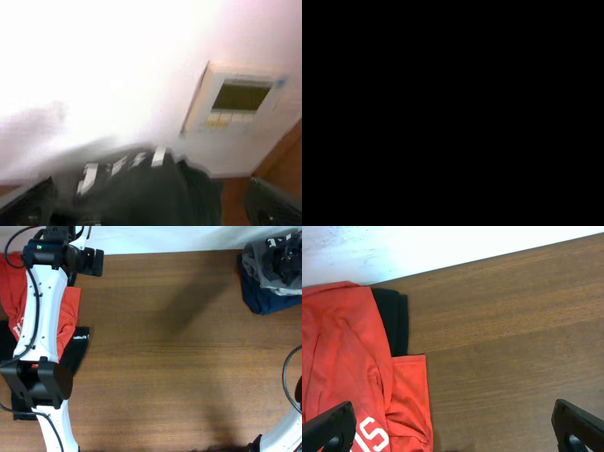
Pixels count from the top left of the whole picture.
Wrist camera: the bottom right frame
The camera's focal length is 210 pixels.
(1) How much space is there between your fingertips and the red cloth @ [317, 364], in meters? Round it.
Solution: 0.33 m.
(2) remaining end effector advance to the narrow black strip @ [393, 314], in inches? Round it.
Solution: 11 in.
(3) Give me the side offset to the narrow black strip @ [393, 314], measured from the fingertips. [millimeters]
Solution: 108 mm to the left.
